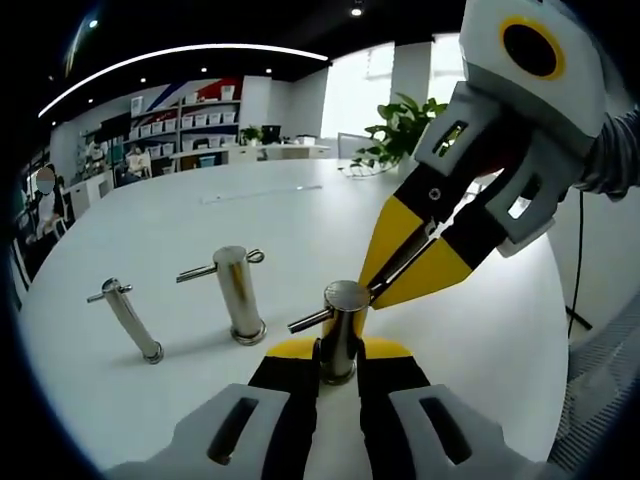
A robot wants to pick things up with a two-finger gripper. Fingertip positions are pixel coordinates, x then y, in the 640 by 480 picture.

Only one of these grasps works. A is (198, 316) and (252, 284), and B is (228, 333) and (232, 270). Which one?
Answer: B

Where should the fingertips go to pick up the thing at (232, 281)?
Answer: [[210, 289], [262, 310]]

